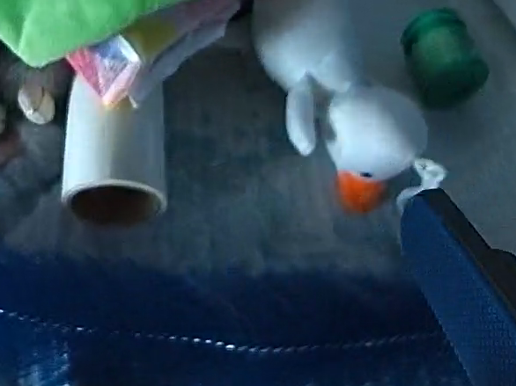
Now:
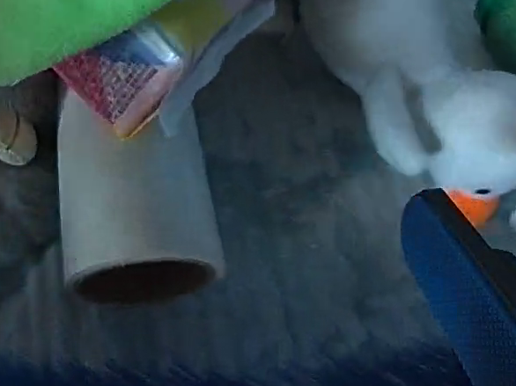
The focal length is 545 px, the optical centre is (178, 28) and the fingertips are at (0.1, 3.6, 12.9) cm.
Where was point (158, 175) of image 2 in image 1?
[129, 135]
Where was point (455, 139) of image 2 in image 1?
[344, 134]
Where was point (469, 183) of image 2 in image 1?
[355, 167]
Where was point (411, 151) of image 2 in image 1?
[308, 137]
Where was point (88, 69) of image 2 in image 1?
[88, 61]
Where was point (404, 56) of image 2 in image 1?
[319, 72]
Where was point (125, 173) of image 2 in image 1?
[106, 131]
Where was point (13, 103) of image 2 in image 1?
[41, 81]
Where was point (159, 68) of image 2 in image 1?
[128, 63]
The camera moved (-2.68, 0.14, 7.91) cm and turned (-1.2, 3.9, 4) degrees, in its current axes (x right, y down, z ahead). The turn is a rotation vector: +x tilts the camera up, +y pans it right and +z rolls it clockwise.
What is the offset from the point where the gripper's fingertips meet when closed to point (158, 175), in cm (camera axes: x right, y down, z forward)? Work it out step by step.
Same point in image 1: (129, 135)
Lens distortion: small
Corrected for the turn = (129, 135) rotated by (1.2, -3.9, -4) degrees = (99, 128)
Shift in x = 99 - 158 = -59 px
Pixels from centre = 99 - 178 = -79 px
Depth = (focal length × move right - pixels from centre × move ahead) / shift = (545 × (-2.68) - (-79) × 7.91) / (-59) = (-1460.6 - (-624.89)) / (-59) = -835.71 / (-59) = 14.2 cm
Right of the camera = (x - centre x) × depth / focal length = (158 - 178) × 14.2 / 545 = -0.5 cm
Down from the camera = (y - centre y) × depth / focal length = (175 - 28) × 14.2 / 545 = 3.8 cm
Offset = (right, down, depth) - fingertips = (-0.5, 3.8, 14.2) - (0.1, 3.6, 12.9) = (-0.6, 0.2, 1.3) cm
Is that point where the fingertips would close? maybe
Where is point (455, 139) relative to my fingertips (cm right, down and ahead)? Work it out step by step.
Same point in image 1: (344, 134)
Lens distortion: too large to triangulate
Depth by eye ≈ 15.2 cm
Right of the camera ≈ 8.6 cm
Down from the camera ≈ 3.5 cm
Offset = (right, down, depth) - fingertips = (8.6, 3.5, 15.2) - (0.1, 3.6, 12.9) = (8.5, -0.1, 2.3) cm
Is that point where the fingertips would close? no
